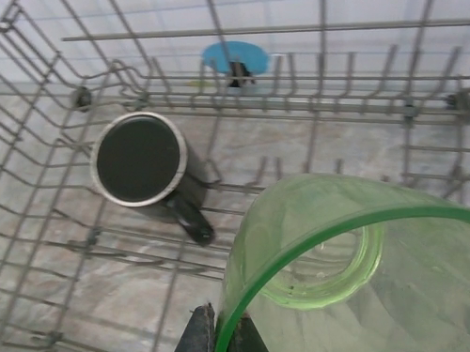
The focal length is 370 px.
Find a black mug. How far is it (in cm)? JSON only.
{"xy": [146, 168], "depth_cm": 29.6}
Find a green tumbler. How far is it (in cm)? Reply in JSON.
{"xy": [371, 284], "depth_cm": 15.8}
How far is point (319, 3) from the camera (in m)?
0.368
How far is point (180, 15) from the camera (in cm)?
42.7
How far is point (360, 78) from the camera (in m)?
0.407
